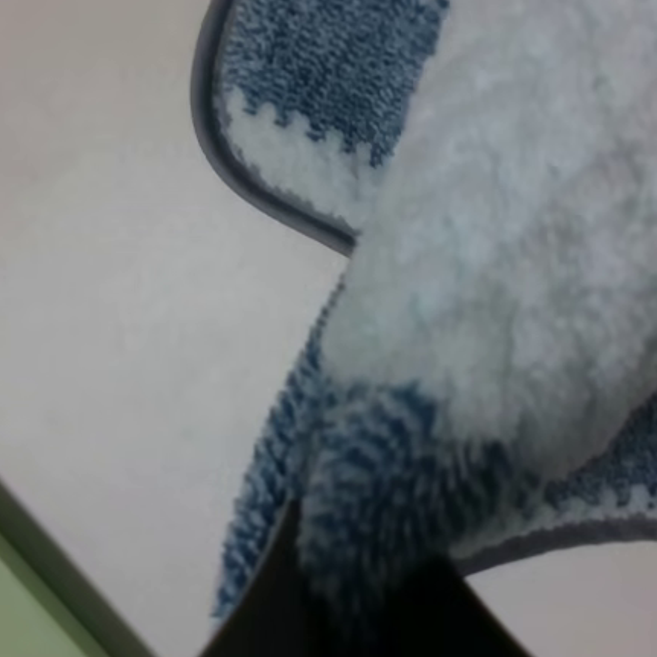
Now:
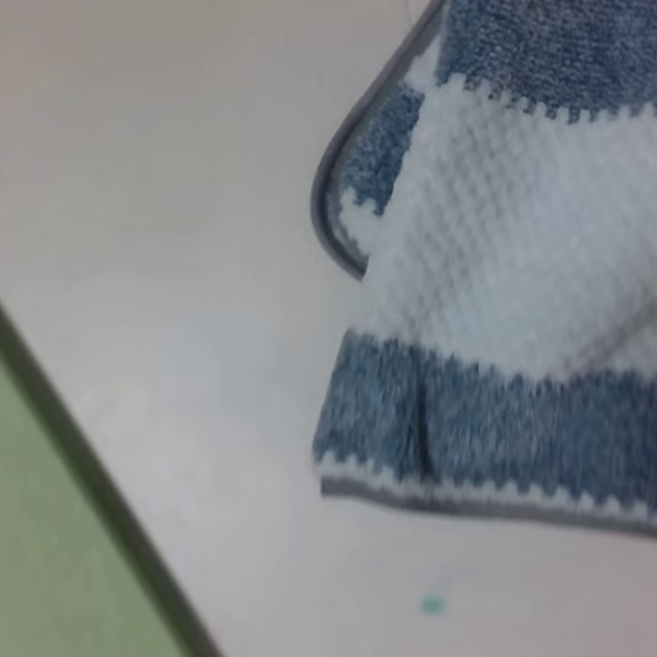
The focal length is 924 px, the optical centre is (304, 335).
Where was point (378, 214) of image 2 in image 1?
[282, 124]
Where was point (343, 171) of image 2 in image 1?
[225, 63]
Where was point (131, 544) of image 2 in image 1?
[60, 571]
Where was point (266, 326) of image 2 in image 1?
[162, 294]
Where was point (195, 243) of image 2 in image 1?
[52, 192]
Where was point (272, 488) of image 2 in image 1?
[207, 497]
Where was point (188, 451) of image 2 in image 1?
[99, 461]
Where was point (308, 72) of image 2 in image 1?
out of view
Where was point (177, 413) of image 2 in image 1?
[76, 415]
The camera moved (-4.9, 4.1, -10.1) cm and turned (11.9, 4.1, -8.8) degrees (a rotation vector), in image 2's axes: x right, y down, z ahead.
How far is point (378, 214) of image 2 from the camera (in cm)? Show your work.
In image 1: (282, 124)
Lens distortion: small
Without the rotation = (282, 124) rotated by (-11.9, -4.1, 8.8) degrees = (234, 313)
Disparity in x = 234 - 378 = -144 px
Pixels from centre = 234 - 304 = -70 px
Depth = (focal length · move right - pixels from centre · move ahead) / disparity = (924 · (-4.9) - (-70) · (-10.1)) / (-144) = (-4527.6 - 707) / (-144) = -5234.6 / (-144) = 36.4 cm
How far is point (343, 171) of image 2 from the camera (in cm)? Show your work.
In image 1: (225, 63)
Lens distortion: small
Without the rotation = (225, 63) rotated by (-11.9, -4.1, 8.8) degrees = (189, 247)
Disparity in x = 189 - 343 = -154 px
Pixels from centre = 189 - 304 = -115 px
Depth = (focal length · move right - pixels from centre · move ahead) / disparity = (924 · (-4.9) - (-115) · (-10.1)) / (-154) = (-4527.6 - 1161.5) / (-154) = -5689.1 / (-154) = 36.9 cm
